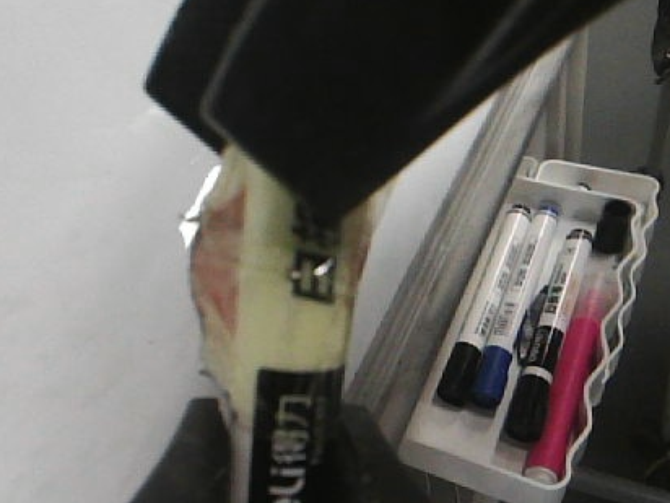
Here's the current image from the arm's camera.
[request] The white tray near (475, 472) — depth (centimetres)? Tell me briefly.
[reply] 38.6 cm from the camera.
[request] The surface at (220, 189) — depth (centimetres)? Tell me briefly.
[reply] 10.4 cm from the camera.
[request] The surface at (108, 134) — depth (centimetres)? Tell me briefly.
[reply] 20.7 cm from the camera.
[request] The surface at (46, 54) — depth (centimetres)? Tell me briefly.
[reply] 20.4 cm from the camera.
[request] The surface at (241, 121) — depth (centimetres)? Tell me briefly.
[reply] 8.4 cm from the camera.
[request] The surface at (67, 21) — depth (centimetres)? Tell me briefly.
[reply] 21.1 cm from the camera.
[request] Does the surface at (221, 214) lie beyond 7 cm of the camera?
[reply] Yes.
